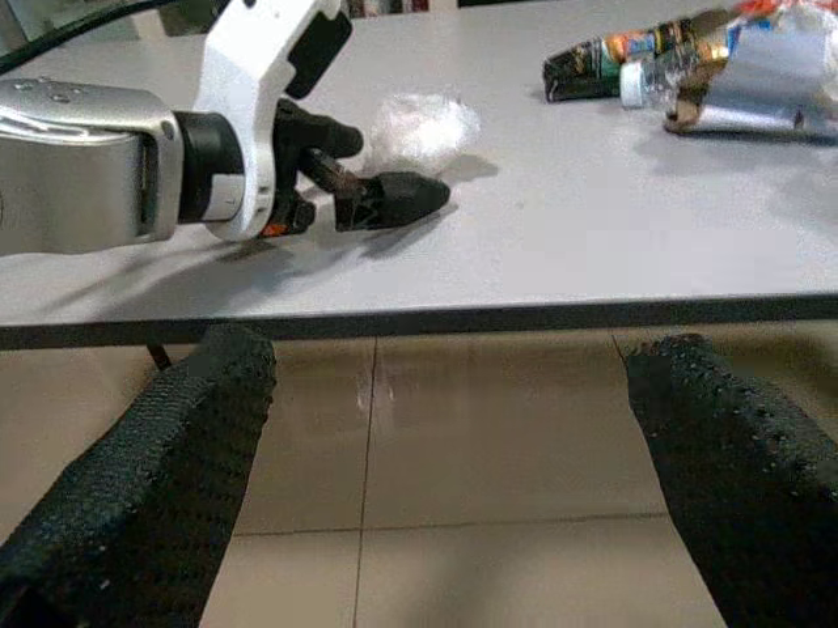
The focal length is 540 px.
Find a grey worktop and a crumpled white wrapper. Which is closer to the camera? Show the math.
Grey worktop: at (551, 250), depth ≈ 26.1 cm
Crumpled white wrapper: at (419, 128), depth ≈ 29.4 cm
Depths: 26.1 < 29.4
Answer: grey worktop
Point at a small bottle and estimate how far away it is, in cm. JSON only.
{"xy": [661, 77], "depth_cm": 38.2}
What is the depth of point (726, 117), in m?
0.323
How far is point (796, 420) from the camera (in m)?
0.068
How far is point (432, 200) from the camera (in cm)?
28.8
